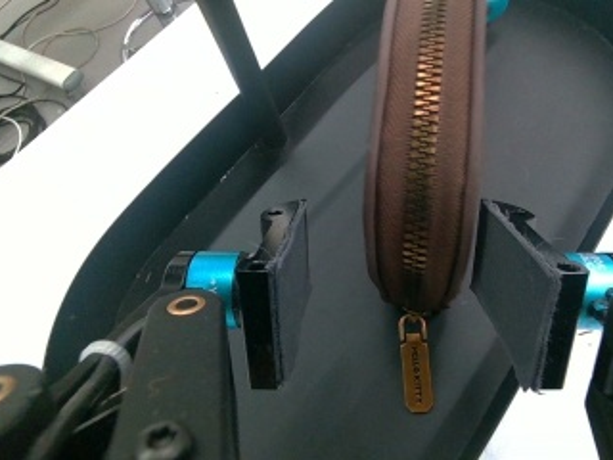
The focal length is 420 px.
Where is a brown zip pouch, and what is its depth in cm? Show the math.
Position in the image: (422, 181)
Edge pixels: (369, 152), (480, 158)
Span in pixels = sqrt((480 - 369)^2 + (158 - 152)^2) = 111 px
Real span ≈ 3.1 cm
Distance from the camera = focal length * real span / span in pixels = 420 * 3.1 / 111 = 11.7 cm
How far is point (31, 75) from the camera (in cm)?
119.7
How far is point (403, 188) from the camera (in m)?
0.117
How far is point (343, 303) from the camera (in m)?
0.169
